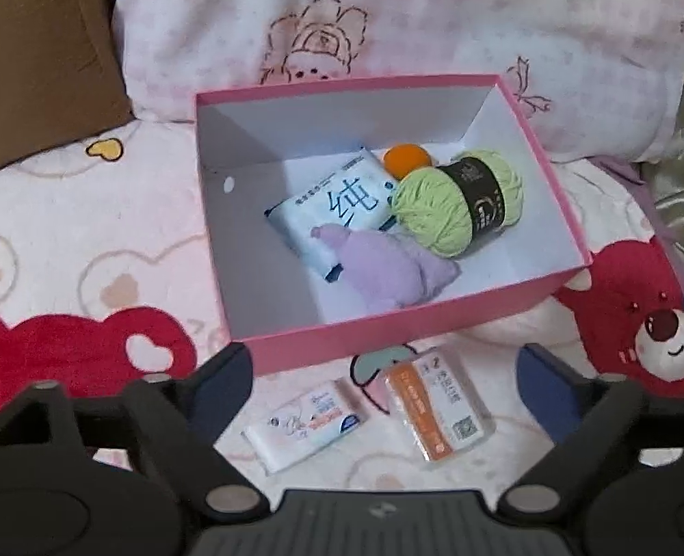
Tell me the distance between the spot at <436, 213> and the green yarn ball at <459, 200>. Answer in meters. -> Just about 0.024 meters.
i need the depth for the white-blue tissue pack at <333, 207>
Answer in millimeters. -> It's roughly 459 millimeters from the lens.
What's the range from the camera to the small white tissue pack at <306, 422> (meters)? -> I'd estimate 0.384 meters.
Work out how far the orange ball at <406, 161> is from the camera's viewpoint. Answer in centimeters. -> Roughly 47.2 centimeters from the viewpoint.
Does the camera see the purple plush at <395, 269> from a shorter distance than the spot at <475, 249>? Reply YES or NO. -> YES.
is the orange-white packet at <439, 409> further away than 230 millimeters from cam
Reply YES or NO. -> YES.
